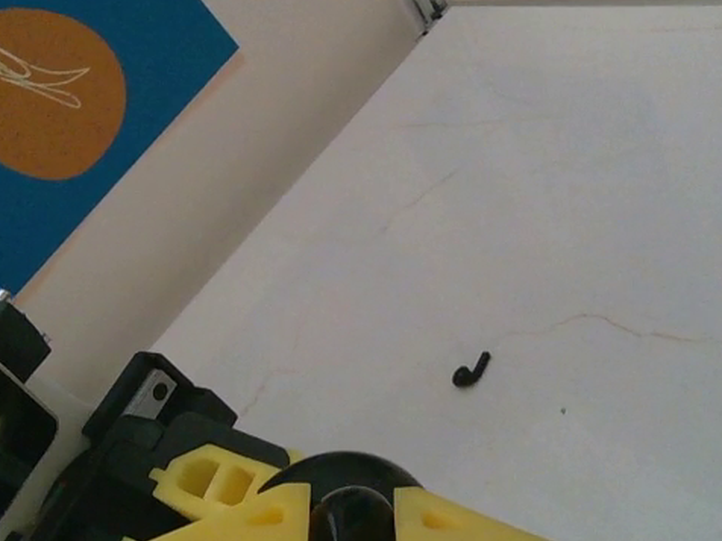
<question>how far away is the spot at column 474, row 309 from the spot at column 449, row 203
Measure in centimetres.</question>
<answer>12.4 cm</answer>
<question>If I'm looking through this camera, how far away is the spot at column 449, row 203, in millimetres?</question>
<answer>539 mm</answer>
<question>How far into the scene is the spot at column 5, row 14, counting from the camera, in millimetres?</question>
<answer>554 mm</answer>
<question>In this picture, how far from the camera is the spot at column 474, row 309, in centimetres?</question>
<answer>45.3 cm</answer>
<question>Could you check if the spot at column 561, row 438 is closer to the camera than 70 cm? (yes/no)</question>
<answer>yes</answer>
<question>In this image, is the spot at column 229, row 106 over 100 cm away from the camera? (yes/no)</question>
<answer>no</answer>
